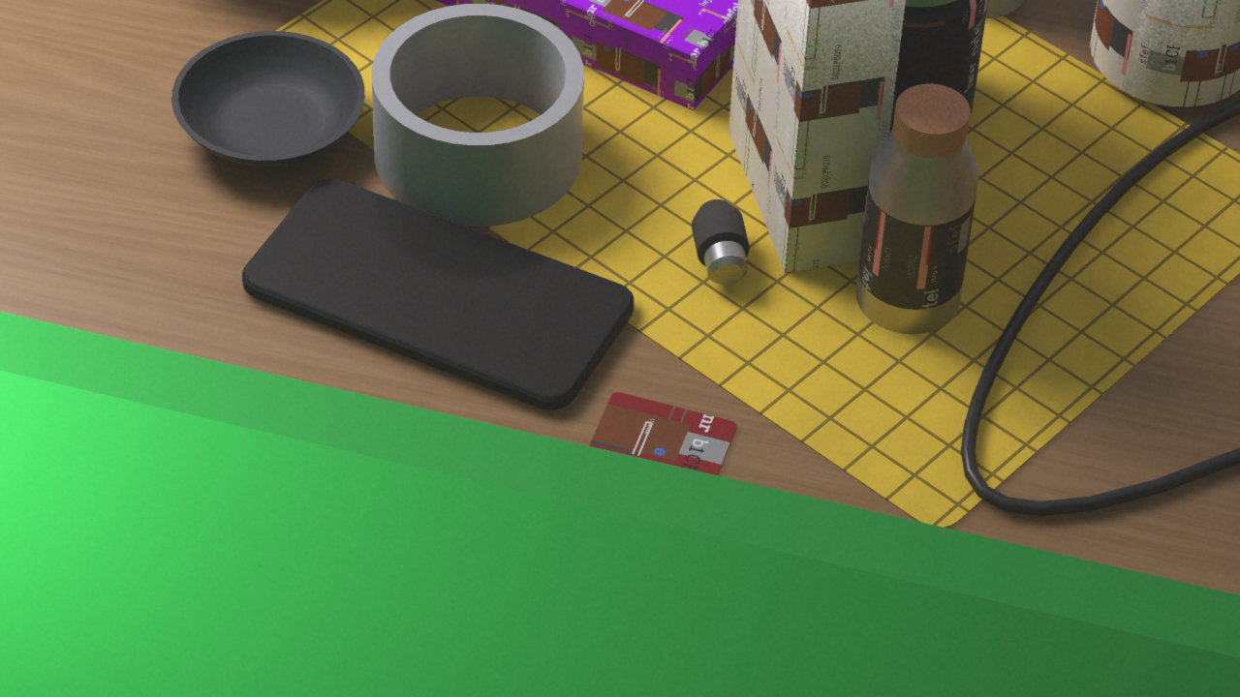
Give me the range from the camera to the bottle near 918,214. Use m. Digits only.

1.32

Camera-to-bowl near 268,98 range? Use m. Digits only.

1.46

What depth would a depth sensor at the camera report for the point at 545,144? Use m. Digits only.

1.39

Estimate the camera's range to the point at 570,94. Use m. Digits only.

1.40

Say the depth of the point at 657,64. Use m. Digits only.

1.46

